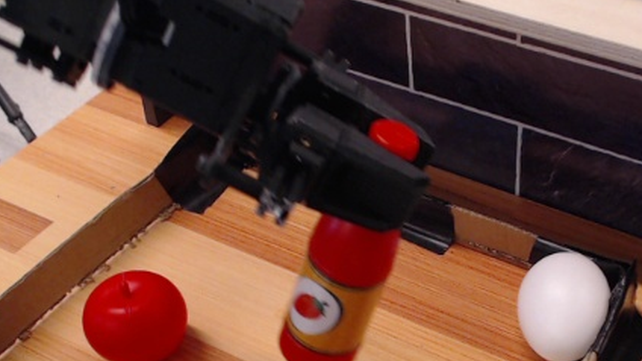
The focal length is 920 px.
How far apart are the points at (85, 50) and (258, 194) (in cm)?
7.4
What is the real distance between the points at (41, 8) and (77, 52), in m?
0.02
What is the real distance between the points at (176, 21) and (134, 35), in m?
0.01
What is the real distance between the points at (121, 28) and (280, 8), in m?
0.05
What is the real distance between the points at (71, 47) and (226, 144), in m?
0.06
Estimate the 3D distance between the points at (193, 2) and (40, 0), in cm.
4.9
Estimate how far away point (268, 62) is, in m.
0.28
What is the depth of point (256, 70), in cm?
28.9
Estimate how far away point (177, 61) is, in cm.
28.9
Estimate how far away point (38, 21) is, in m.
0.28
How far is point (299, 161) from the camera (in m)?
0.29
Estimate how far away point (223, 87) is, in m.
0.29
